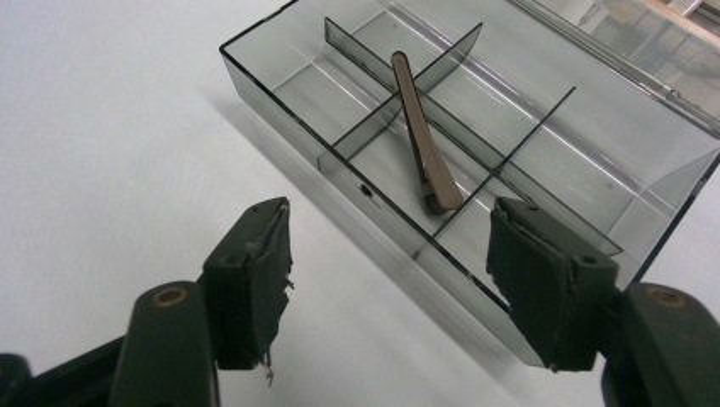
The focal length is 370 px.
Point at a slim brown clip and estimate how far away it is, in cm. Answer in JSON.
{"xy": [444, 199], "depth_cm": 16.5}
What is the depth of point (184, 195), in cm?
18.0
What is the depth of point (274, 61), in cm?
19.1
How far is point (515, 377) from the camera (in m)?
0.16
